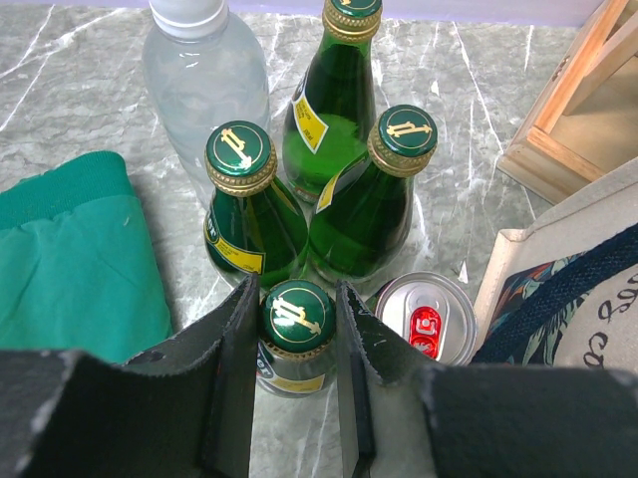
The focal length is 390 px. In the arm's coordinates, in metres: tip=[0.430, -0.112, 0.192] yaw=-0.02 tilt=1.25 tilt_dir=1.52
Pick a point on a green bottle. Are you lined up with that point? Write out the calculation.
Green bottle: at (296, 323)
Spot straight below the gripper: (302, 287)
Gap right in the picture ≈ -0.002 m
Gap up in the picture ≈ -0.015 m
Picture right, in the arm's axes = (cos(yaw), sin(yaw)) = (cos(-0.02), sin(-0.02)) = (1.000, -0.020)
Picture up, in the arm's axes = (-sin(yaw), cos(yaw)) = (0.020, 1.000)
Move = gap right × picture right + gap up × picture up = -0.002 × (1.000, -0.020) + (-0.015) × (0.020, 1.000) = (-0.002, -0.015) m
Target = tip + move = (0.430, -0.112) + (-0.002, -0.015) = (0.428, -0.127) m
Length of the move = √((-0.002)² + (-0.015)²) = 0.015 m
Lined up (within 0.02 m)? 0.015 < 0.02, so yes
